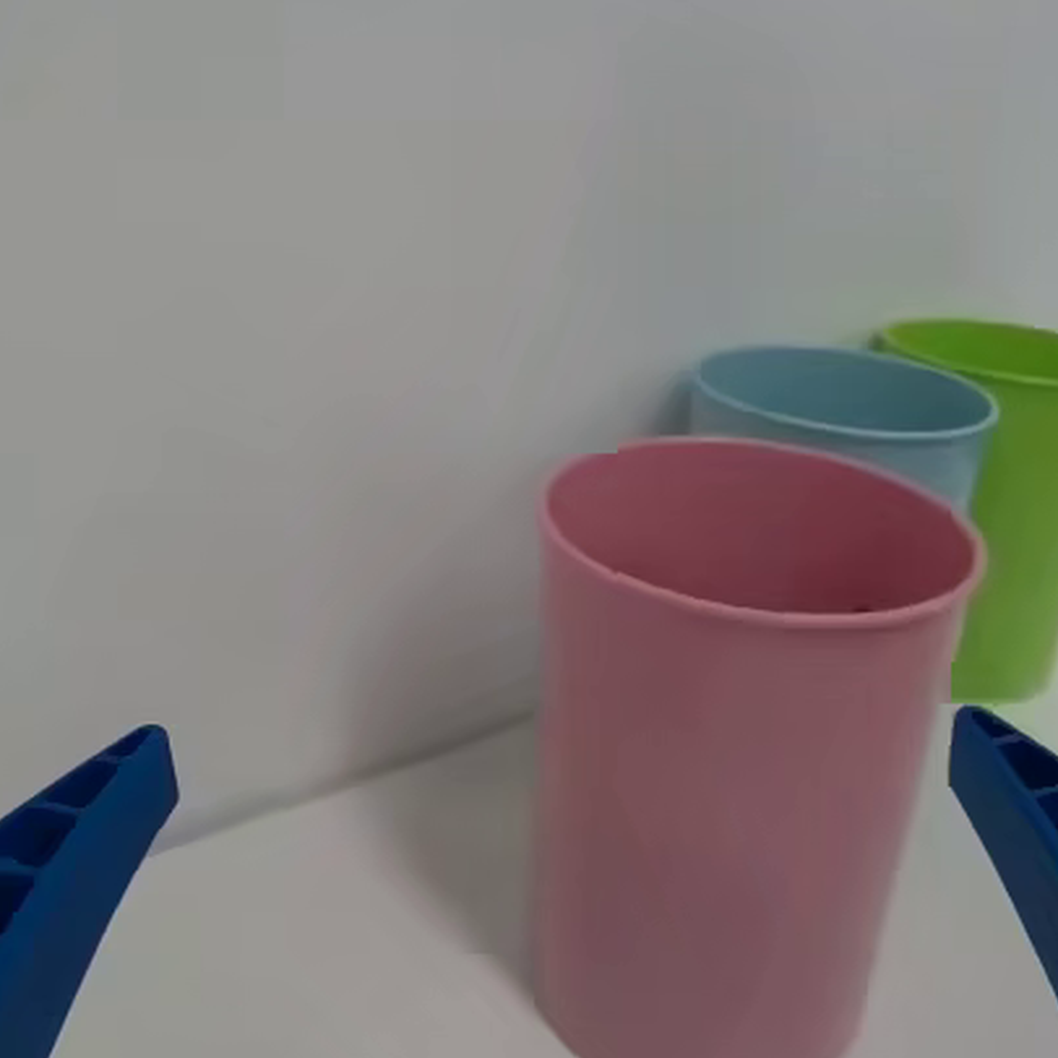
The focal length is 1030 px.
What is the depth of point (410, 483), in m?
0.528
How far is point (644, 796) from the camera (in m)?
0.349
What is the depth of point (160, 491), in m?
0.456
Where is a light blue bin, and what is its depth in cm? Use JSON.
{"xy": [824, 400], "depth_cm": 64.0}
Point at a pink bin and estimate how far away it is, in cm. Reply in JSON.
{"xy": [730, 796], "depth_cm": 33.8}
